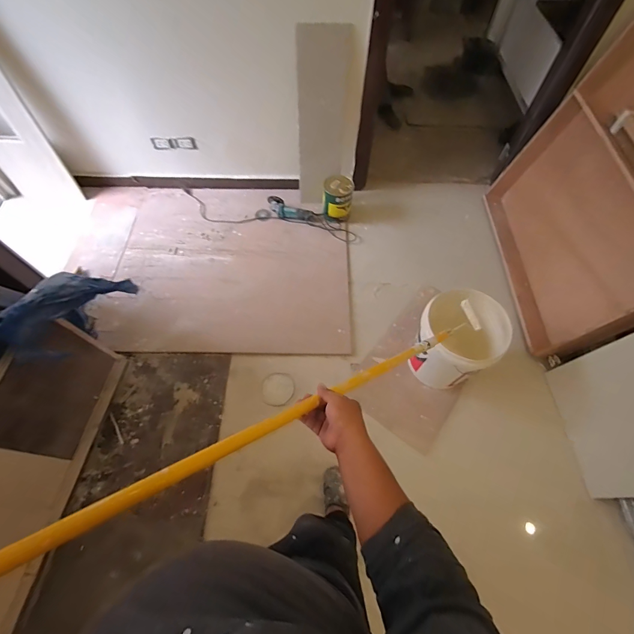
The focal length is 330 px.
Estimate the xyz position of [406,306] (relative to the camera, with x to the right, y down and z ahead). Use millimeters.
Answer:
(433, -51, 1628)

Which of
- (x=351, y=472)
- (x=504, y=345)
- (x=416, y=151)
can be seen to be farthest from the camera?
(x=416, y=151)

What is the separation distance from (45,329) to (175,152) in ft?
3.925

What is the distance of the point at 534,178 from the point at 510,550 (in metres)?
1.803

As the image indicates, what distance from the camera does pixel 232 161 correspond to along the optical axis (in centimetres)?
194.3

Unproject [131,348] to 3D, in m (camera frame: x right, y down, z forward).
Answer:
(-0.841, 0.143, 1.516)

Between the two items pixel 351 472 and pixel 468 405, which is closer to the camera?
pixel 351 472

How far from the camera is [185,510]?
1.212 m

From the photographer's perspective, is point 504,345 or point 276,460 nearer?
point 504,345

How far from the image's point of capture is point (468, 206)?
1.896 meters

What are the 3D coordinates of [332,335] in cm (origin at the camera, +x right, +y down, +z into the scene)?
(7.1, 8.8, 155.7)

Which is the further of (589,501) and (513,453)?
(513,453)

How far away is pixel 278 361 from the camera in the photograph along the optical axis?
1502 mm

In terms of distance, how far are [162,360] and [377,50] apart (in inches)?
64.06

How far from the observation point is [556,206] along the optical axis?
1.655 metres

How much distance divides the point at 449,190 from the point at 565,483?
61.82 inches

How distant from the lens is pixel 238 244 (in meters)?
1.830

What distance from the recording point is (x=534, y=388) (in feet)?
4.854

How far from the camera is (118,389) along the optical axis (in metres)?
1.381

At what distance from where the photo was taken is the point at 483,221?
1.824 metres

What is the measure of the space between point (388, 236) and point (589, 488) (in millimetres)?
1391

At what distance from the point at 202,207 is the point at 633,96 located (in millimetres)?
2073

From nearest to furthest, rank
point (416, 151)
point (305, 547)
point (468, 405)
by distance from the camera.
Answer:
point (305, 547), point (468, 405), point (416, 151)
